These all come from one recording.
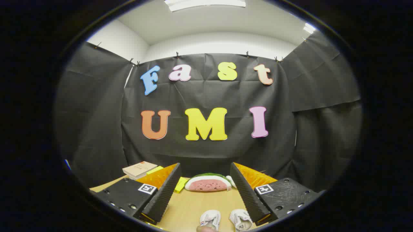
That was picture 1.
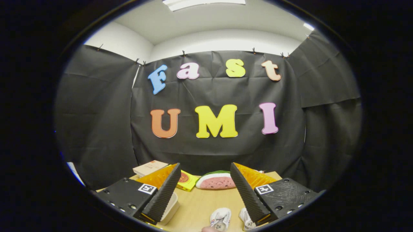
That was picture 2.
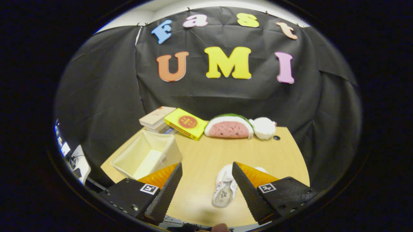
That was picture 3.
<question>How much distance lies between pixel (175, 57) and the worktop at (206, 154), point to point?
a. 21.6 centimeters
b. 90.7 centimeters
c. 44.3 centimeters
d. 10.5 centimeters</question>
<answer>b.</answer>
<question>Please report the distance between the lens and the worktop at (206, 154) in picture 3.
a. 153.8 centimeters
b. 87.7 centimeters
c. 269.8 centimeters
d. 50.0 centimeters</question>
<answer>d.</answer>
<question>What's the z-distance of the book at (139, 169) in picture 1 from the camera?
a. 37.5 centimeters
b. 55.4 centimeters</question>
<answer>b.</answer>
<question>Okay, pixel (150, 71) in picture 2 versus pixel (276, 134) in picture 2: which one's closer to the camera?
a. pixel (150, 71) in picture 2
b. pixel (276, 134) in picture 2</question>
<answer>b.</answer>
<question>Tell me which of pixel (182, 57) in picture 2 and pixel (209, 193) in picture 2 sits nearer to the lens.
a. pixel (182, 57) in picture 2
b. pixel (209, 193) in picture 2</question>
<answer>b.</answer>
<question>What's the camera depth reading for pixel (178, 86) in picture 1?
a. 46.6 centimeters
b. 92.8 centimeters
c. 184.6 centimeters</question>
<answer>b.</answer>
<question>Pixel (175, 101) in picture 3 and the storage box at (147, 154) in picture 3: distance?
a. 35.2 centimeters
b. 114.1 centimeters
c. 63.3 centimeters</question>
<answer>c.</answer>
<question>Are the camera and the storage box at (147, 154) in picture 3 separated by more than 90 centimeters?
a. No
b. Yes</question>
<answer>a.</answer>
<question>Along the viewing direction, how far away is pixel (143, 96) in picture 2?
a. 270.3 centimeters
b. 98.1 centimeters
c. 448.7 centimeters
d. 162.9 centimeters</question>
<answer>b.</answer>
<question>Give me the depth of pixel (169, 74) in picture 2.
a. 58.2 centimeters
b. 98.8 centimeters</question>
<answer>b.</answer>
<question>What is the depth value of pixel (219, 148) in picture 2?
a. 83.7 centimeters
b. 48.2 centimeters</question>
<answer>a.</answer>
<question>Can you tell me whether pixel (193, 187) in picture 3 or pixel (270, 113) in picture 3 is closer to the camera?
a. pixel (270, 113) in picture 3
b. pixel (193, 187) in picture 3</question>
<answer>b.</answer>
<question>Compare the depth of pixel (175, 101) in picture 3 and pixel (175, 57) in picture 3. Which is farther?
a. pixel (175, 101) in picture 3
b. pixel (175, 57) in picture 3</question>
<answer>a.</answer>
